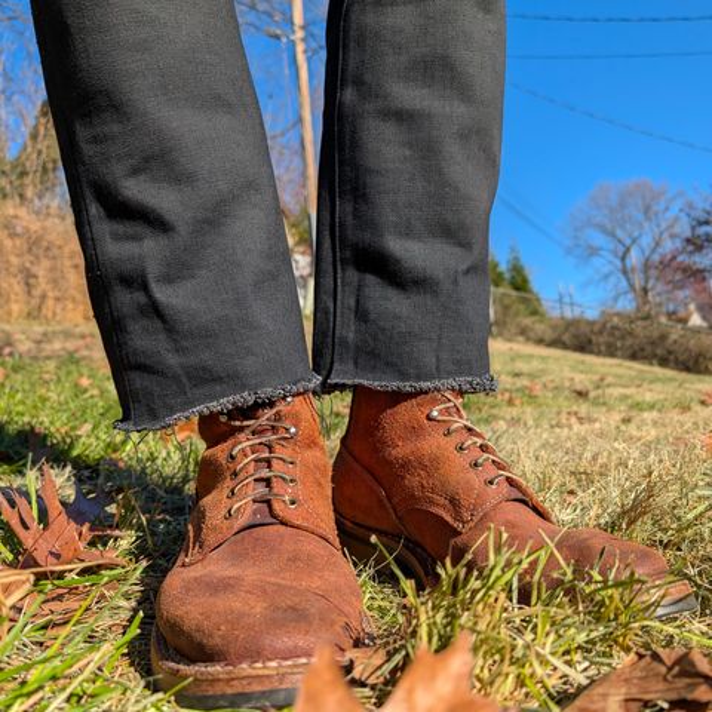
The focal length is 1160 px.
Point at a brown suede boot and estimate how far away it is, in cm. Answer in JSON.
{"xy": [459, 497], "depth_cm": 82.4}
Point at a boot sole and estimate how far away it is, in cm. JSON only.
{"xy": [429, 564], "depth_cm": 84.0}
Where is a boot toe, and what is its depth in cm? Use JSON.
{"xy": [261, 600], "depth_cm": 71.1}
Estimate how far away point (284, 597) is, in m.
0.715
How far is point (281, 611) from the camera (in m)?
0.699
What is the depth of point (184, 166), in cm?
79.6
